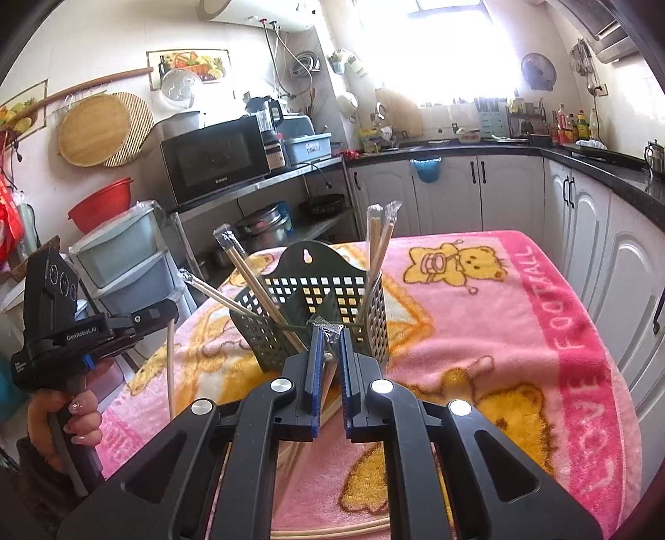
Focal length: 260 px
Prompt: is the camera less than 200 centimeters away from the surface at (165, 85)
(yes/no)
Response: Yes.

